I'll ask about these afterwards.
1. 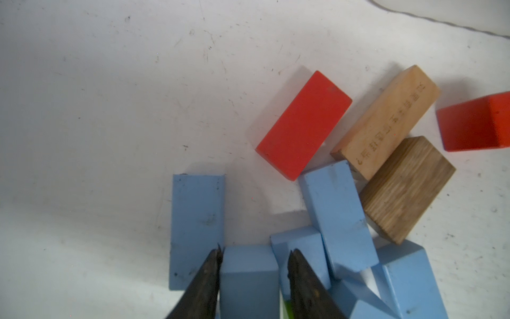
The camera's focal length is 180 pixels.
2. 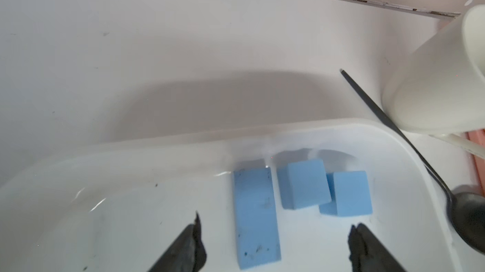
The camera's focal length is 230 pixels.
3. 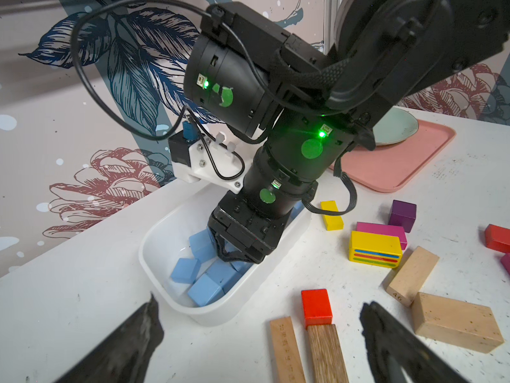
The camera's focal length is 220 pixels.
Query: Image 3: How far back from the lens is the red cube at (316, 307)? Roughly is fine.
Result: The red cube at (316, 307) sits about 23 cm away.
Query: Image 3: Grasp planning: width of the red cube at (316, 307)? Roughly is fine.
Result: Around 3 cm across.
